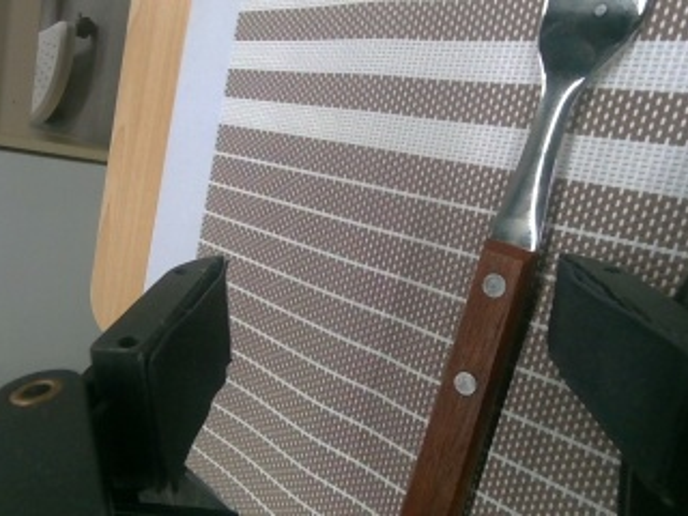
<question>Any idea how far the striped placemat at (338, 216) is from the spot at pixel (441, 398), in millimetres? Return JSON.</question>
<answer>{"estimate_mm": 68}</answer>
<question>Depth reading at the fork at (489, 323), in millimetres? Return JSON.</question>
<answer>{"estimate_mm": 117}</answer>
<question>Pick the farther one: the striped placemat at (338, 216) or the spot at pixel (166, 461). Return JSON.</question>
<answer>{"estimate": "striped placemat at (338, 216)"}</answer>
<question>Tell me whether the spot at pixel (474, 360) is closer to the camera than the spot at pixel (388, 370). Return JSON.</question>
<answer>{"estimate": true}</answer>
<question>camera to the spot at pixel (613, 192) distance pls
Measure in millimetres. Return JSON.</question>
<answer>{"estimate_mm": 111}</answer>
